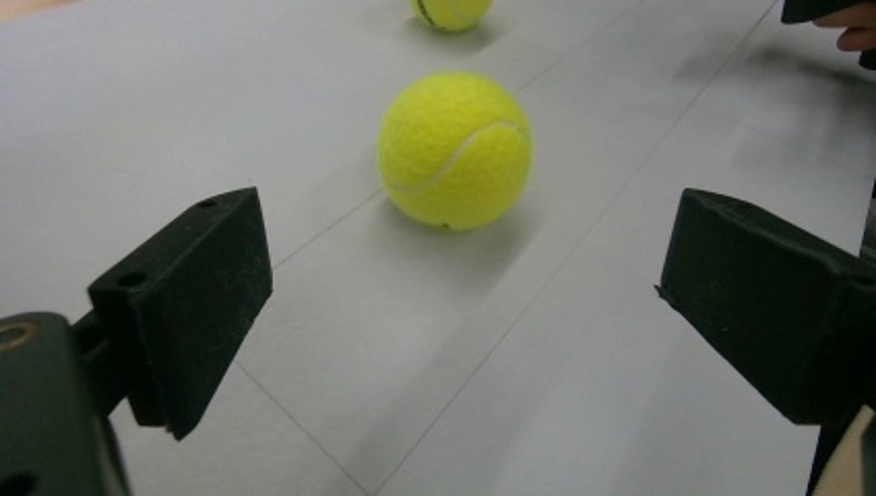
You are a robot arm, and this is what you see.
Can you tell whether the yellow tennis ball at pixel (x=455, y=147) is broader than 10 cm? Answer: nope
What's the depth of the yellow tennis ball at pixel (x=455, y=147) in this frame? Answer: 16.5 cm
